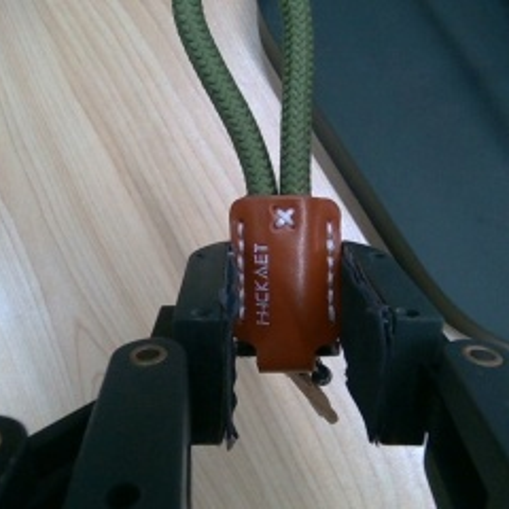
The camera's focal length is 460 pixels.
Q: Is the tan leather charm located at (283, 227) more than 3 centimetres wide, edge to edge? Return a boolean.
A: False
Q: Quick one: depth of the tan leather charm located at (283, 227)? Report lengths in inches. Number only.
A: 3.3
